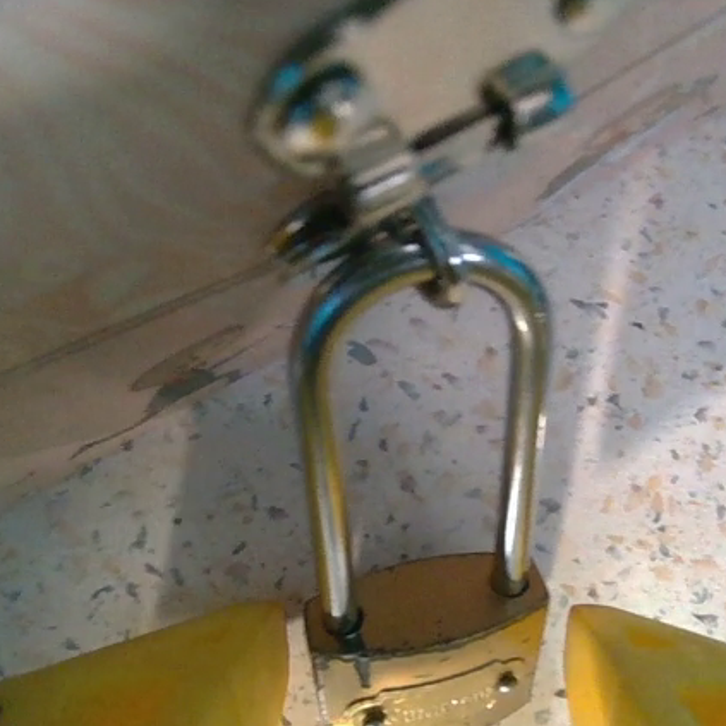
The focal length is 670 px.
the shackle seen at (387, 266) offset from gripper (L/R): left 0.3 cm
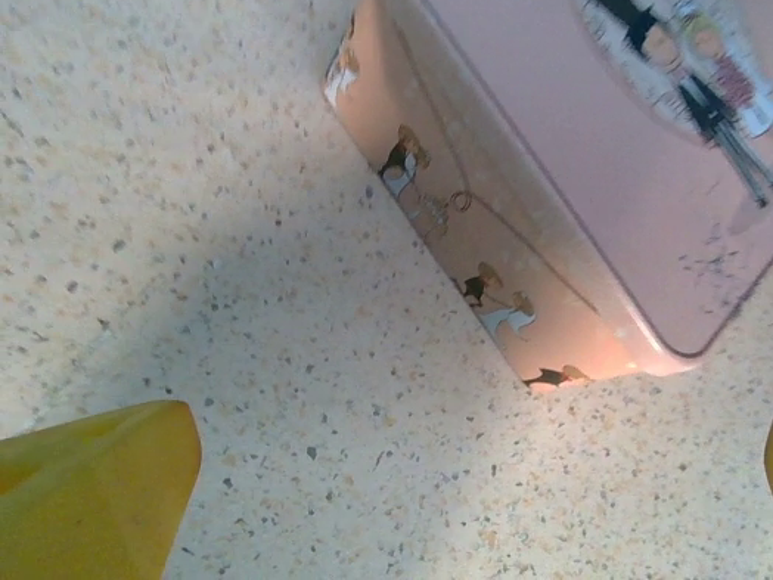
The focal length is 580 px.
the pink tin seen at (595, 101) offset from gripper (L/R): right 4.0 cm
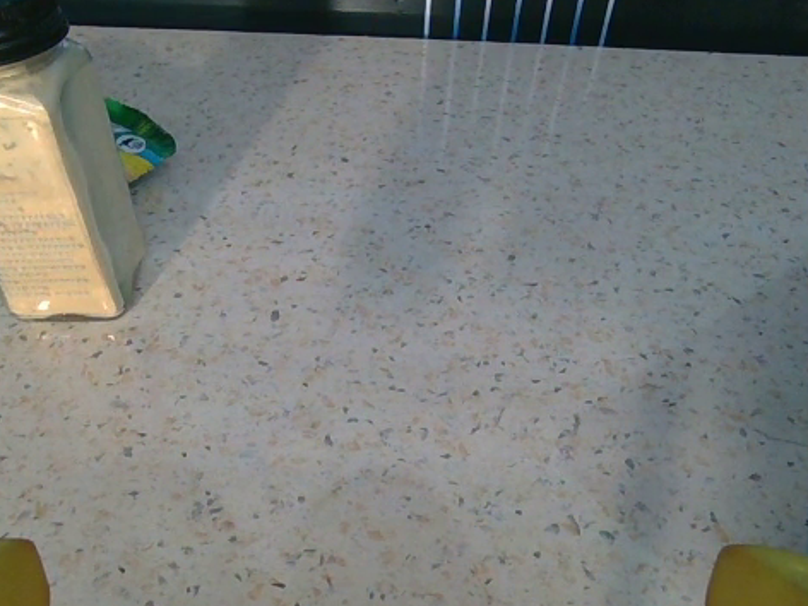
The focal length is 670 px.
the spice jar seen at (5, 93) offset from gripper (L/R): left 9.8 cm
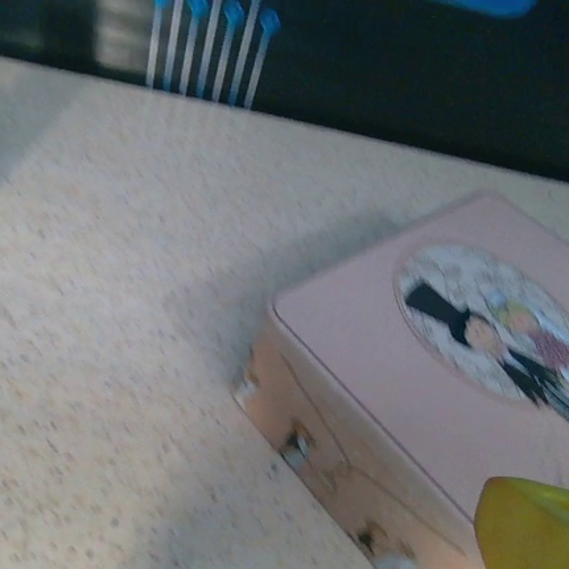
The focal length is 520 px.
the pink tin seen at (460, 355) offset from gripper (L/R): right 12.5 cm
